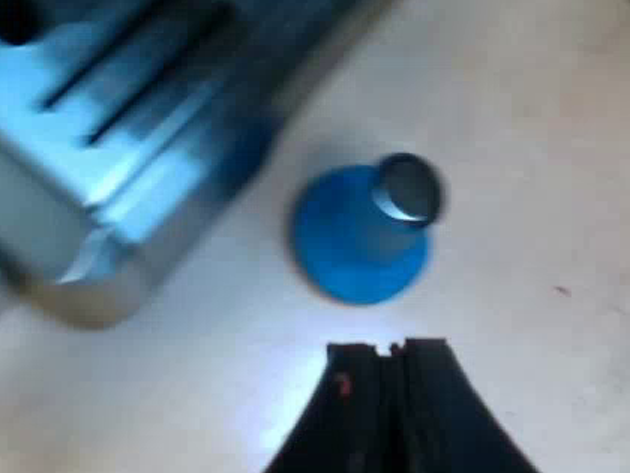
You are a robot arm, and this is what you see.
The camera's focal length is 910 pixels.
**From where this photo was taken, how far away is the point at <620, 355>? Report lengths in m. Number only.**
0.343

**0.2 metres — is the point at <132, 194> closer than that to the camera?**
Nope.

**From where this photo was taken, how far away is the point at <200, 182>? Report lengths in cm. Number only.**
27.6

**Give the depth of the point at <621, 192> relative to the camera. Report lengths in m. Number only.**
0.358

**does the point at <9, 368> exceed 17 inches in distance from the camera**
Nope.

